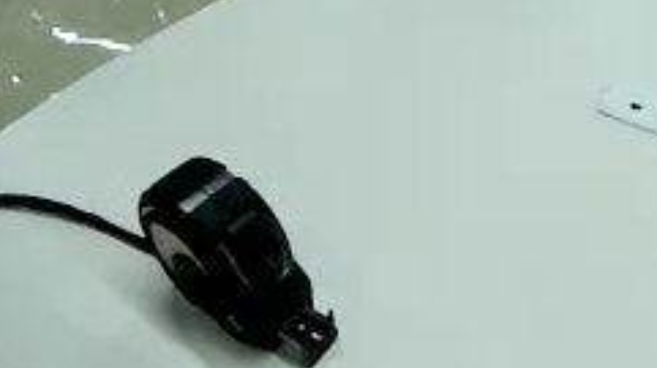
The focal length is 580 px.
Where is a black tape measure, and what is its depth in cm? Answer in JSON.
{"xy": [214, 233], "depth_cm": 26.0}
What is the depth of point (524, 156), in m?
0.38
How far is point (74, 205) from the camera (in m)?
0.40
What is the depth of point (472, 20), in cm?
54.8
